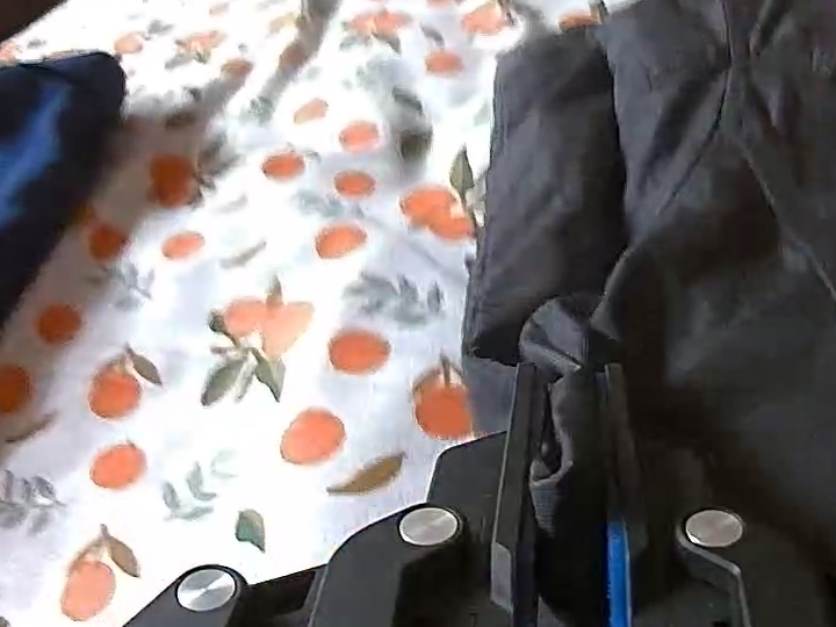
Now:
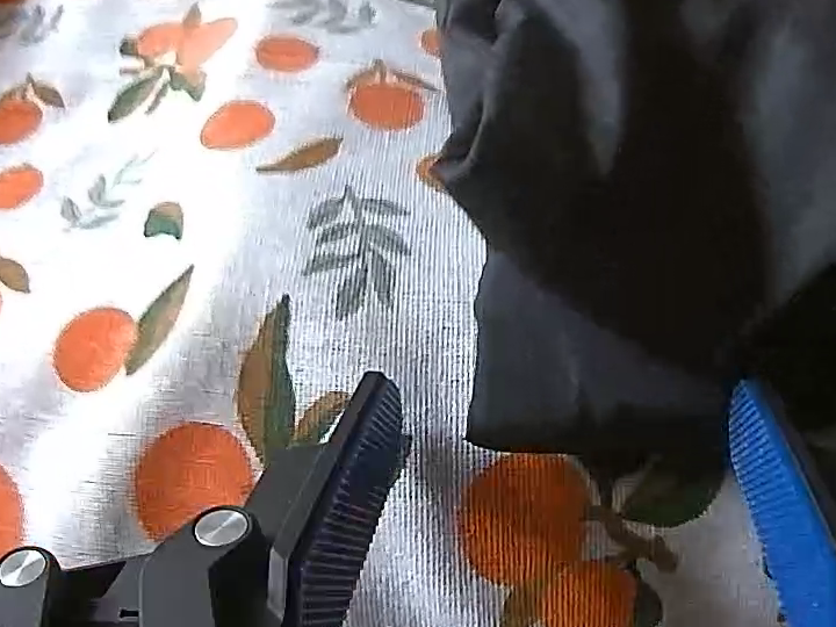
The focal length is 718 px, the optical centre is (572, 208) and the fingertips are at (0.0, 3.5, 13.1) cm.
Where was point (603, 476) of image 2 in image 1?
out of view
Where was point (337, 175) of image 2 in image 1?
[399, 494]
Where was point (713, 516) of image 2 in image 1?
out of view
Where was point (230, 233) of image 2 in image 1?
[305, 552]
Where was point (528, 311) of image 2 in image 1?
out of view
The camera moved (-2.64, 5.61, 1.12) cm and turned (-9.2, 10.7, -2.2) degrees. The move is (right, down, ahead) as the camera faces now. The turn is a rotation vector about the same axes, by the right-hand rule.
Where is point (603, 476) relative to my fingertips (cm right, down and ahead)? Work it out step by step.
In image 1: out of view, so can't triangulate
Depth ≈ 13.4 cm
Right of the camera ≈ 0.6 cm
Down from the camera ≈ 5.3 cm
From the fingertips = (right, down, depth) - fingertips = (0.6, 5.3, 13.4) - (0.0, 3.5, 13.1) = (0.6, 1.8, 0.3) cm
Between the fingers? no
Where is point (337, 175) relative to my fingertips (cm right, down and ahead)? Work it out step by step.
In image 1: (399, 494)
Lens distortion: too large to triangulate
Depth ≈ 17.1 cm
Right of the camera ≈ -5.8 cm
Down from the camera ≈ -0.8 cm
From the fingertips = (right, down, depth) - fingertips = (-5.8, -0.8, 17.1) - (0.0, 3.5, 13.1) = (-5.8, -4.3, 4.0) cm
Between the fingers? no
